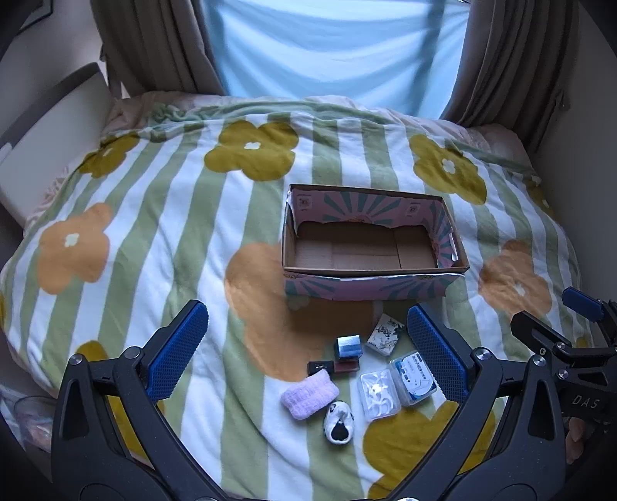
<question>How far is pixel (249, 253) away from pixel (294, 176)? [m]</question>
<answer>Around 0.23 meters.</answer>
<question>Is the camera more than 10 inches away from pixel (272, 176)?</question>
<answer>Yes</answer>
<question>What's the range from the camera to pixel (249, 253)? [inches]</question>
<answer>Depth: 18 inches.</answer>
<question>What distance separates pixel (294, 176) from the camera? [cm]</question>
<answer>Roughly 57 centimeters.</answer>
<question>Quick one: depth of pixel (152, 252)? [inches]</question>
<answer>Maybe 18 inches.</answer>
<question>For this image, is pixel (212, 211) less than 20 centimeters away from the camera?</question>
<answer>No</answer>
